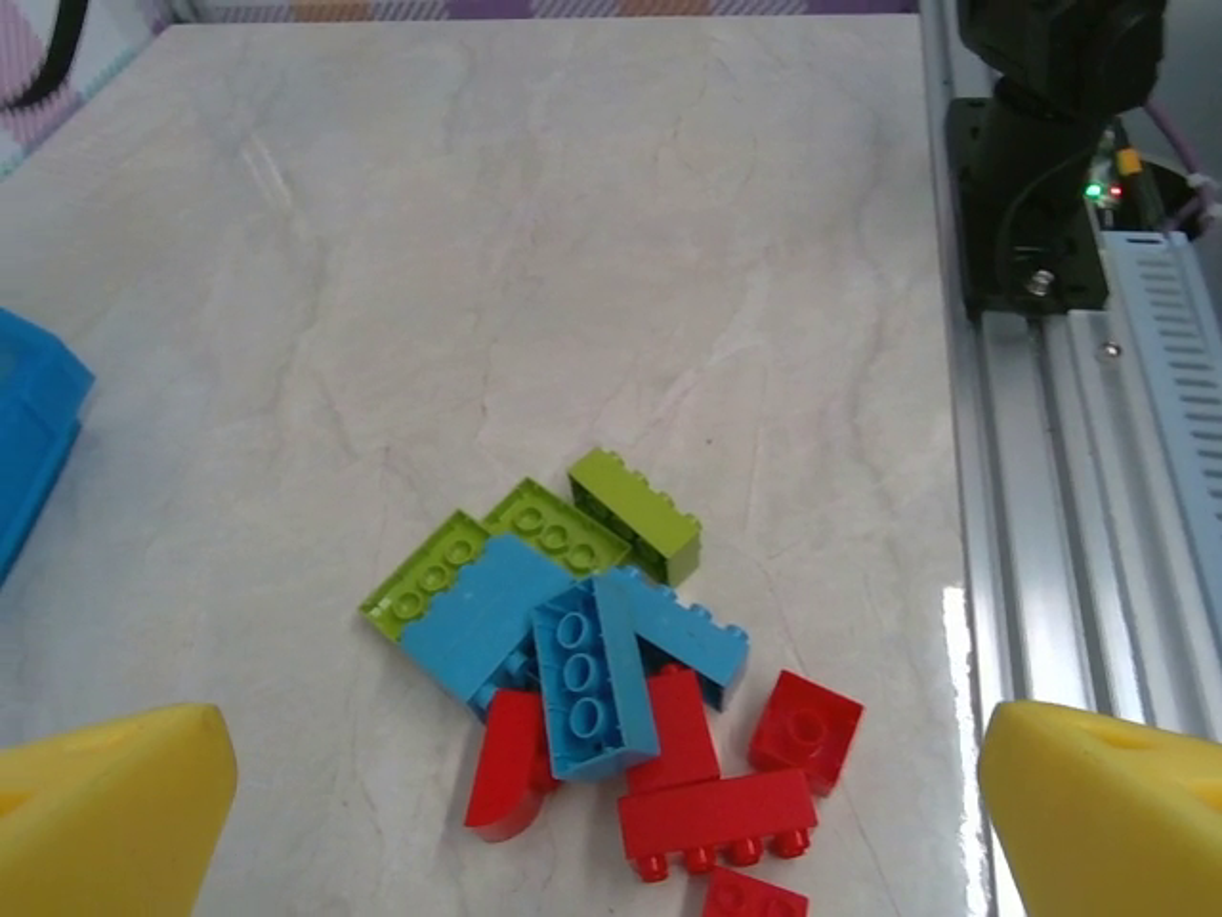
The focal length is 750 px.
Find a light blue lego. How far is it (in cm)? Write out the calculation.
Position in the image: (676, 631)
Edges: (597, 594), (740, 675)
Apparent size = sqrt((740 - 597)^2 + (675 - 594)^2) = 164 px
Actual size: about 6.0 cm
Distance from the camera = focal length * actual size / apparent size = 750 * 6.0 / 164 = 27.4 cm
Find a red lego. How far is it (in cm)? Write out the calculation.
Position in the image: (808, 721)
Edges: (763, 715), (847, 752)
Apparent size = sqrt((847 - 763)^2 + (752 - 715)^2) = 92 px
Actual size: about 3.1 cm
Distance from the camera = focal length * actual size / apparent size = 750 * 3.1 / 92 = 25.3 cm
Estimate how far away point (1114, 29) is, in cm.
32.6
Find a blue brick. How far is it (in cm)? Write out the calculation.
Position in the image: (592, 673)
Edges: (580, 581), (608, 776)
Apparent size = sqrt((608 - 580)^2 + (776 - 581)^2) = 197 px
Actual size: about 6.7 cm
Distance from the camera = focal length * actual size / apparent size = 750 * 6.7 / 197 = 25.5 cm
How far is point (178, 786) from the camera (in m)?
0.082
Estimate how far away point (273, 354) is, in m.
0.442
